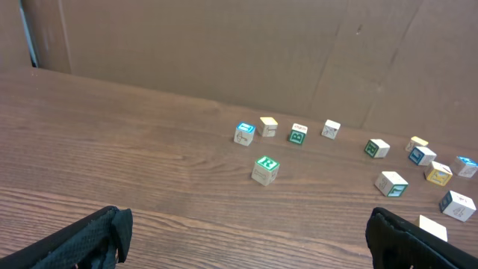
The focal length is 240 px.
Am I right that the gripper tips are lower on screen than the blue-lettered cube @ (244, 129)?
yes

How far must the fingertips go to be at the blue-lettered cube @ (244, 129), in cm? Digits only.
35.7

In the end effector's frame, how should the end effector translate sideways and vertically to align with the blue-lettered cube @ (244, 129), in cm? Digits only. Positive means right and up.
0.9, -11.6

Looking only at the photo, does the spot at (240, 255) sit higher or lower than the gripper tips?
lower

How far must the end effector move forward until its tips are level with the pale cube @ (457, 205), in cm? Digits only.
21.6

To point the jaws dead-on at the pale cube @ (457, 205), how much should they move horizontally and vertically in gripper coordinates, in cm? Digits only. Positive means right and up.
33.7, -18.9

